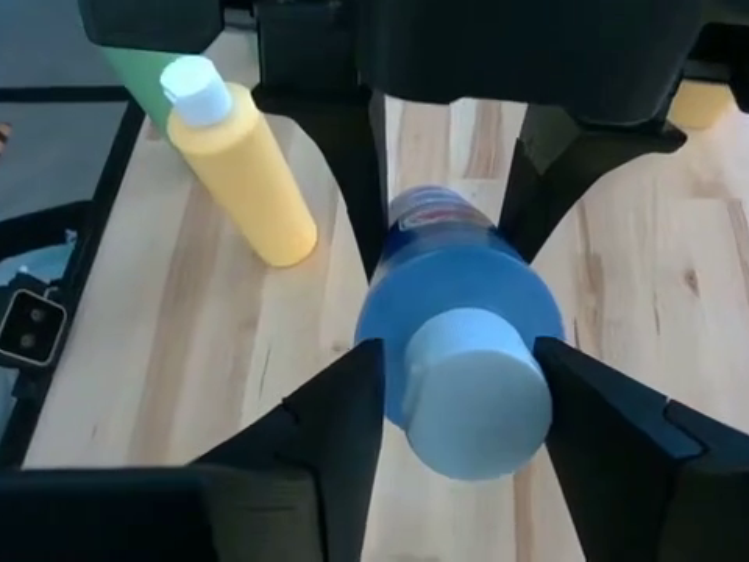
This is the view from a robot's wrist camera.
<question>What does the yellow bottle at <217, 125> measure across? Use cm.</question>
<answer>Approximately 4.7 cm.</answer>
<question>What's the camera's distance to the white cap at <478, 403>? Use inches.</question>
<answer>Roughly 3.6 in from the viewpoint.</answer>
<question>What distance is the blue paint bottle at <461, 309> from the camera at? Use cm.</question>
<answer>Around 11.0 cm.</answer>
